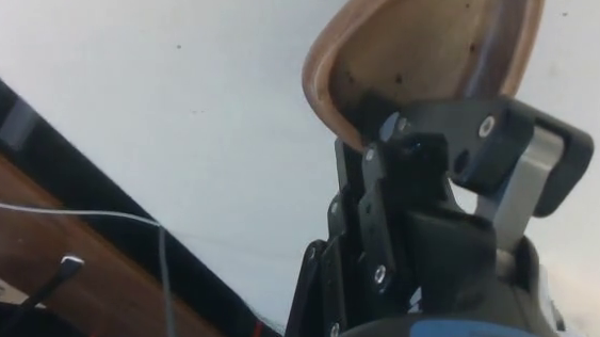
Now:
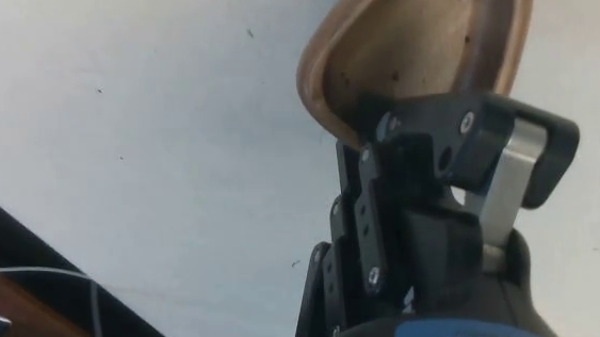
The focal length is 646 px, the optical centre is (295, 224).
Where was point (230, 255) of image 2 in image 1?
[291, 207]
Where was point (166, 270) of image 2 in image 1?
[230, 218]
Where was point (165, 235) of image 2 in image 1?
[231, 185]
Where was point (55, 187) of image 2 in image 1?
[133, 135]
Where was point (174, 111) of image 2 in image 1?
[246, 66]
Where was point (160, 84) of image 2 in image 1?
[235, 41]
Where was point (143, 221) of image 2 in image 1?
[211, 171]
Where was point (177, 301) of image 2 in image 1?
[238, 249]
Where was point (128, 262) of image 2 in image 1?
[195, 210]
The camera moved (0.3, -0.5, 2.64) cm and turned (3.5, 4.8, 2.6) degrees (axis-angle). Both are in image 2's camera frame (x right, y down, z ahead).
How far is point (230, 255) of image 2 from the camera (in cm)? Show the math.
Match in image 1: (291, 207)
Lens distortion: small
Corrected for the turn = (291, 207) rotated by (-3.5, -4.8, -2.6) degrees = (237, 248)
Shift in x = 237 − 230 = 7 px, too small to triangulate
Depth ≈ 55.0 cm
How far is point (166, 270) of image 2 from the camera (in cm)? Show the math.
Match in image 1: (230, 218)
Lens distortion: small
Corrected for the turn = (230, 218) rotated by (-3.5, -4.8, -2.6) degrees = (175, 262)
Shift in x = 175 − 166 = 9 px, too small to triangulate
Depth ≈ 59.8 cm
